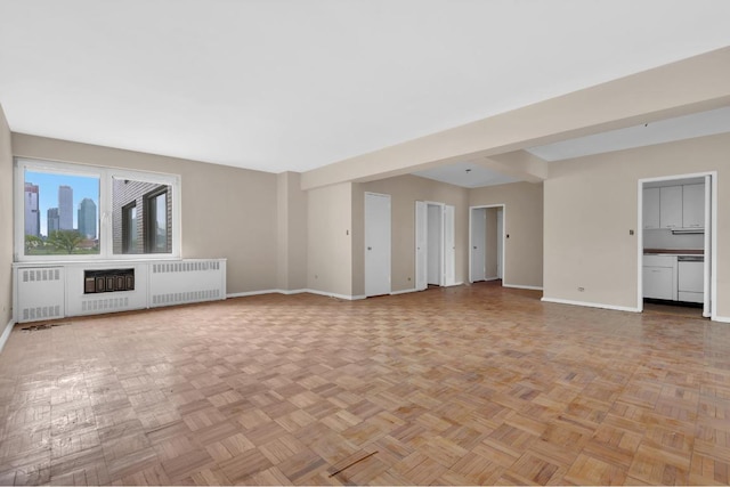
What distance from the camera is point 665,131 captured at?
4.64 meters

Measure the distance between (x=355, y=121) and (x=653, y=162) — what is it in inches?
181

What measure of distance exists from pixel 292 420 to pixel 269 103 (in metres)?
3.14

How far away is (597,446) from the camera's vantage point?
1.78 m

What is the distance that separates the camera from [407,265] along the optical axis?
25.1 ft

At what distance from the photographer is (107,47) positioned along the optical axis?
2.65 m

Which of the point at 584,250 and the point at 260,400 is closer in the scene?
the point at 260,400

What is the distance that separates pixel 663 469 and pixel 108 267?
6.35 metres

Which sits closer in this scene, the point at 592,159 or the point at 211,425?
the point at 211,425

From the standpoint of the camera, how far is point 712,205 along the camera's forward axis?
4734 millimetres

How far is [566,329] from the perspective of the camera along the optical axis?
422 cm

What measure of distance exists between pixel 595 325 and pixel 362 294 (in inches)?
149

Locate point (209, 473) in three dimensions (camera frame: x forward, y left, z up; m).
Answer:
(1.56, 0.71, -1.04)

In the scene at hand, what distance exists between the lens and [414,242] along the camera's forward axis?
7789 millimetres

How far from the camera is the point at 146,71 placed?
302 cm

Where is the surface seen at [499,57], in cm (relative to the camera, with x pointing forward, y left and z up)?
(283, -110, 153)

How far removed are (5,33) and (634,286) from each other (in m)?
7.70

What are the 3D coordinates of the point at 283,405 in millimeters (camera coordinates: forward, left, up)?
(2234, 528, -1049)

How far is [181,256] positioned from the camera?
243 inches

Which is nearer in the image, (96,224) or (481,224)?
(96,224)

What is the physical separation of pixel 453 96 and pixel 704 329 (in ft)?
13.9

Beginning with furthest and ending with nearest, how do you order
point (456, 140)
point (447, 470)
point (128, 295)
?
point (128, 295)
point (456, 140)
point (447, 470)

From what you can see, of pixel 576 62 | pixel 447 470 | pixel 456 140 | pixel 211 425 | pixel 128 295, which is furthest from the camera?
pixel 128 295
